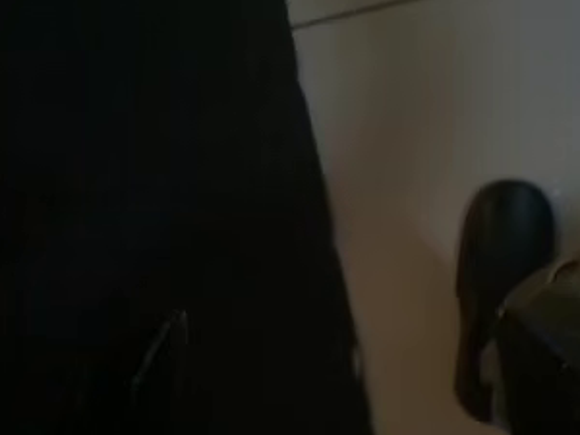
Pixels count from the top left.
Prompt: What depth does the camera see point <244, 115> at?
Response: 58.8cm.

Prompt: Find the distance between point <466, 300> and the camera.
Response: 59.4cm.

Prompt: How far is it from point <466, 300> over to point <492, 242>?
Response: 4.9cm.

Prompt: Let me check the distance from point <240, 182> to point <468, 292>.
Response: 19.5cm.

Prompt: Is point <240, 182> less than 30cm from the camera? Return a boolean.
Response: False

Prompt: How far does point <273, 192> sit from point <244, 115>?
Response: 6.2cm.

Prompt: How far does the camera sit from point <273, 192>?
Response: 59.5cm.

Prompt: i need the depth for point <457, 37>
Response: 59.6cm.

